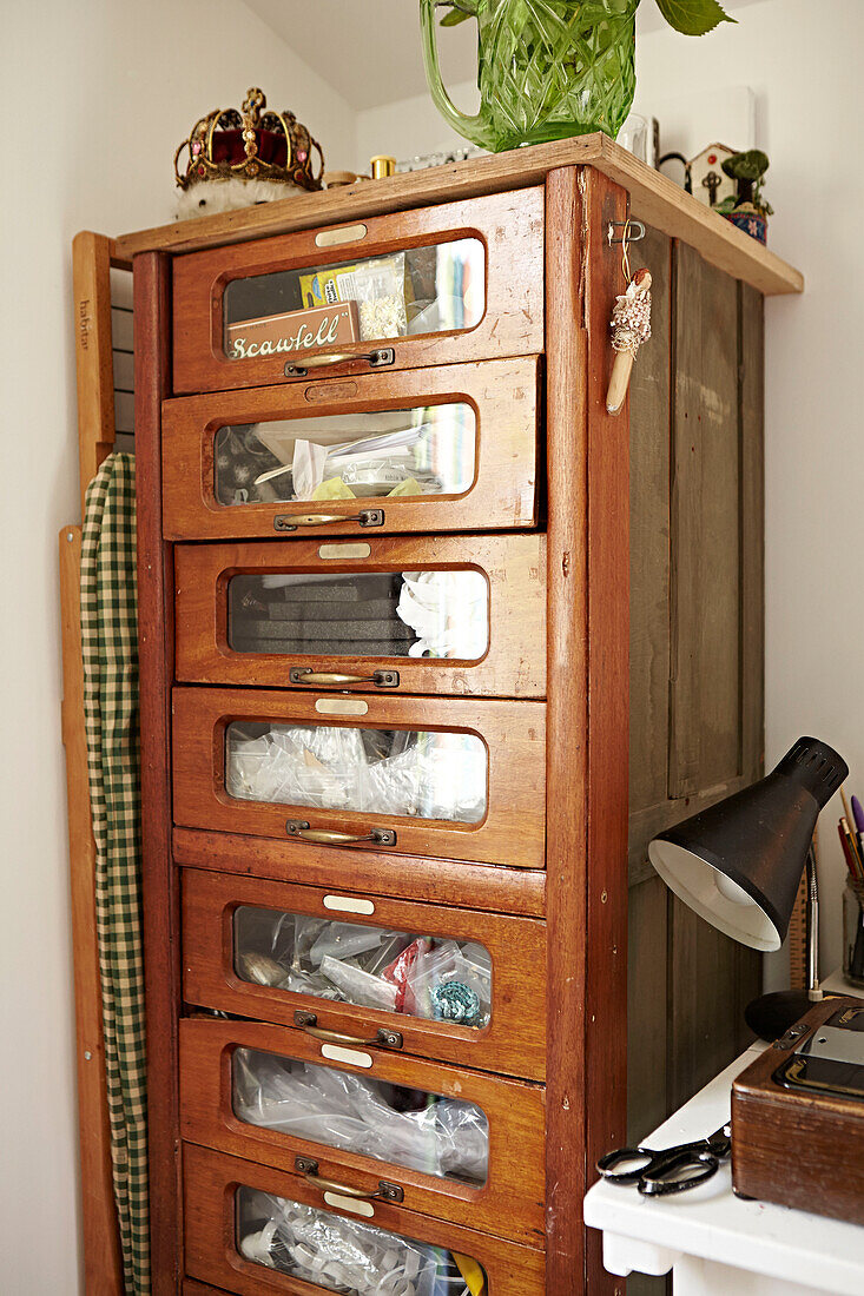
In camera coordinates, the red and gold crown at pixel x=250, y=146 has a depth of 6.6 feet.
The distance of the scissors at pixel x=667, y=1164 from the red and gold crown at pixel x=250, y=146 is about 4.0 feet.
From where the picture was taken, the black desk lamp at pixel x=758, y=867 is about 5.5 feet away.
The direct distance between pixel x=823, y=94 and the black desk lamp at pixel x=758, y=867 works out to 3.3 feet.
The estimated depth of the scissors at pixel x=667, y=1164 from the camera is 5.2 feet.
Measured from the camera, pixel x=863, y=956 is 6.4 feet away.
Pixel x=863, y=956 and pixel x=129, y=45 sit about 4.8 feet from each other.
